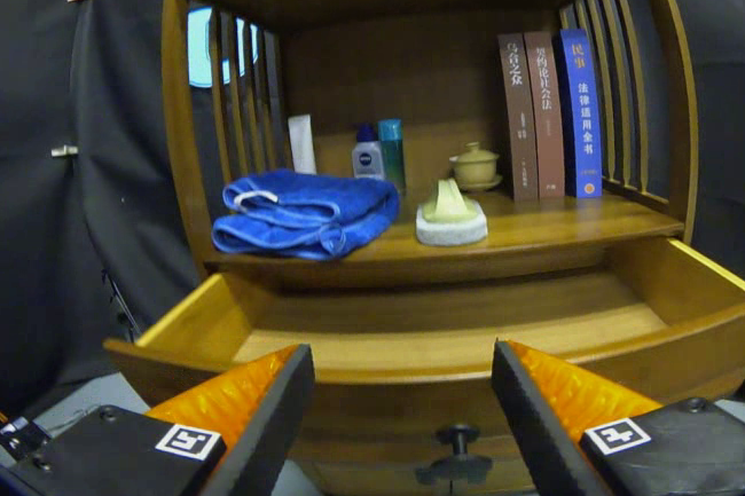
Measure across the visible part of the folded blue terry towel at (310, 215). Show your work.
Physical size ≈ 18.8 cm
Edge pixels: (230, 209), (392, 222)
Size in the image = √((392 − 230)² + (222 − 209)²) = 163 px
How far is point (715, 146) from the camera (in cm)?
67.6
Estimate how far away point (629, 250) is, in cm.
40.7
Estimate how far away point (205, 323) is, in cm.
32.1
